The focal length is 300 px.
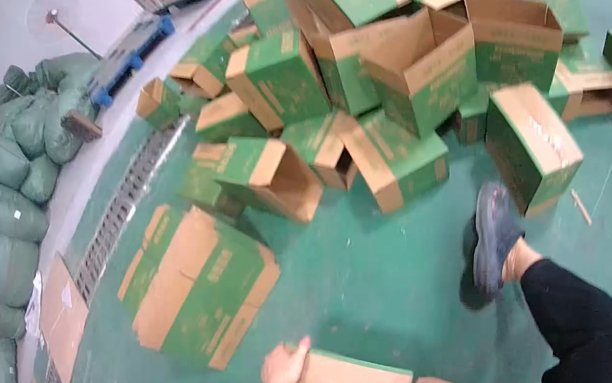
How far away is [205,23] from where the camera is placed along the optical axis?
2150mm

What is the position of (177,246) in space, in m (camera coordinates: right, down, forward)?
(-0.316, 0.131, 0.690)

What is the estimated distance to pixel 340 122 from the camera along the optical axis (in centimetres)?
82.4

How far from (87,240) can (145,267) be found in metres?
1.067

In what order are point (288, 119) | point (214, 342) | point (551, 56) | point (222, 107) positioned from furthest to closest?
point (222, 107), point (288, 119), point (214, 342), point (551, 56)

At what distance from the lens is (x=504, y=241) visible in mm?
538

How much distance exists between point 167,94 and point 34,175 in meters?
1.784

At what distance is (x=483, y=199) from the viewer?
584 millimetres

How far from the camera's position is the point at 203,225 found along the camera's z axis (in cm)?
72.3

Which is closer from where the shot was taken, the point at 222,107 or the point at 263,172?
the point at 263,172

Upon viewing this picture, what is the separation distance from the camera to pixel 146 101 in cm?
132.6

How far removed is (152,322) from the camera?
2.138ft

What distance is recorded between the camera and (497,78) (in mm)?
639

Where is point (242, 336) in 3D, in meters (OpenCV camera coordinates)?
(-0.177, 0.403, 0.767)

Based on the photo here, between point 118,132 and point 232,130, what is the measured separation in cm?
149.7

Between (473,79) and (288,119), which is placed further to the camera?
(288,119)

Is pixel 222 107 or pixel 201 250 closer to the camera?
pixel 201 250

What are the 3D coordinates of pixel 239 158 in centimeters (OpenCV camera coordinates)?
(-17.0, -8.5, 76.8)

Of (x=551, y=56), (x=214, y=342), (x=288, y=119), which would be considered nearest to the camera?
(x=551, y=56)

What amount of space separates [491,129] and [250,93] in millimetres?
629

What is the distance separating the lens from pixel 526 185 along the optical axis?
541 mm

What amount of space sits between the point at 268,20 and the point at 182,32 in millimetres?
1870

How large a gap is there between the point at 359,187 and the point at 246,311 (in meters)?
0.470
